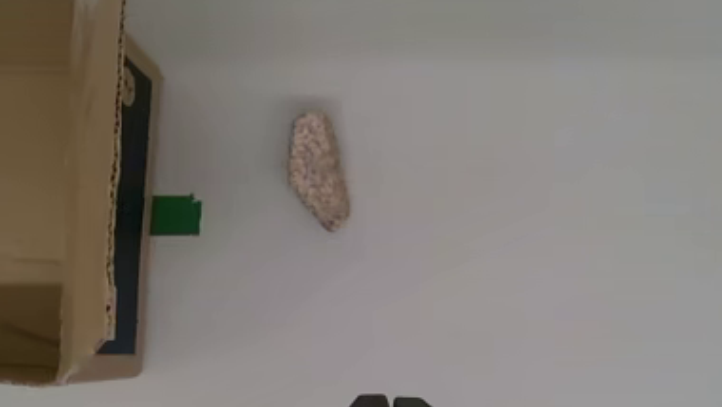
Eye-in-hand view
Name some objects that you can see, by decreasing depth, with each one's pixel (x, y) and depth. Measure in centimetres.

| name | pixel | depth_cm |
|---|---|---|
| green tape piece | [171, 215] | 45.6 |
| brown speckled stone | [316, 174] | 42.1 |

